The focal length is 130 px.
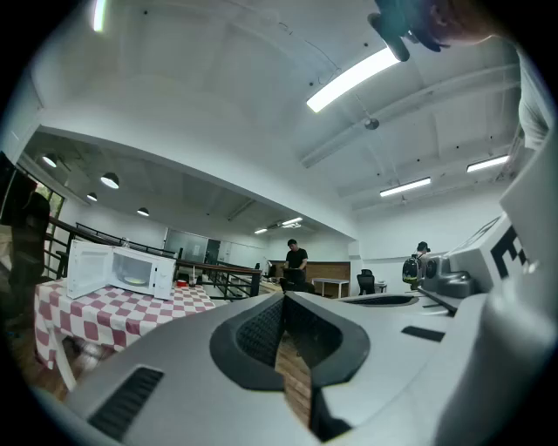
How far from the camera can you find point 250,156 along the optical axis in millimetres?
2067

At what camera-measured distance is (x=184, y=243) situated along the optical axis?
16.345ft

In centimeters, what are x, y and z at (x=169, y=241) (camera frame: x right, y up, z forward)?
(-469.5, -63.7, 460.6)

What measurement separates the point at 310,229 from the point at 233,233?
337.8cm

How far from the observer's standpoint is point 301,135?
7.503 ft

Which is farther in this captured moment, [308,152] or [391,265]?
[391,265]

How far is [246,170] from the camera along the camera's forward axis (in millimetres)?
1970

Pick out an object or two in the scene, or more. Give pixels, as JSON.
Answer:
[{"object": "plate", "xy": [135, 281]}, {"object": "microwave", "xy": [118, 271]}]

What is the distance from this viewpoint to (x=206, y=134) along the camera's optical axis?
5.352 feet

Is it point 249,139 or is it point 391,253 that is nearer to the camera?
point 249,139

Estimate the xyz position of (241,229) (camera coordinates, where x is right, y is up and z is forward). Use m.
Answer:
(-1.727, -0.127, 5.779)

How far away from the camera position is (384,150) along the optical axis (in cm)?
202.1

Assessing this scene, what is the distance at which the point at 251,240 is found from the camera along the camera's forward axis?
580.6 centimetres

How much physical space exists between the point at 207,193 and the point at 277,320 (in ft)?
15.826

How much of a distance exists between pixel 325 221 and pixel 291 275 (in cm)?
195.1

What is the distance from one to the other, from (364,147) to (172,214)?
21.517 ft

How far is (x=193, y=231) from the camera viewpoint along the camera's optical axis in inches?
193.77
